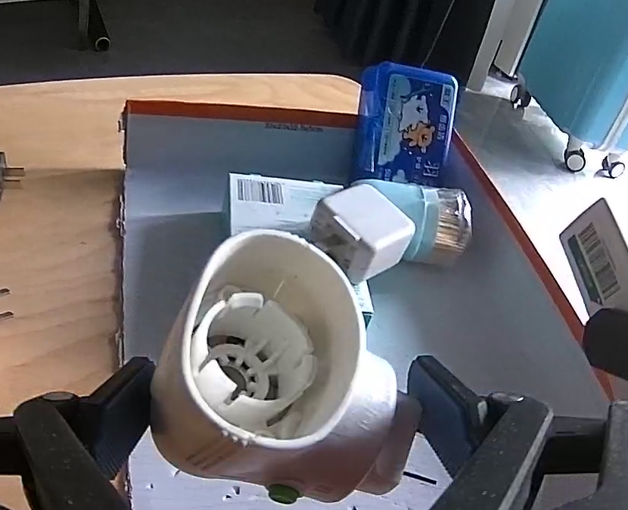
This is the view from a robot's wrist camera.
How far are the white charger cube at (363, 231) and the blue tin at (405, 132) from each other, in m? Roughly 0.111 m.
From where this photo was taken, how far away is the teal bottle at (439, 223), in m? Roughly 0.311 m from the viewpoint.
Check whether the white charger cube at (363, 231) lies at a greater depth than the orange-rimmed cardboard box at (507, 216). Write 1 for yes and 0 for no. 0
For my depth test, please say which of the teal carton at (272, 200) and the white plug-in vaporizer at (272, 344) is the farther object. It would be the teal carton.
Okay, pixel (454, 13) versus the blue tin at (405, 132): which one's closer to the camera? The blue tin at (405, 132).
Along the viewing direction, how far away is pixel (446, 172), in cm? Depth: 37.4 cm.
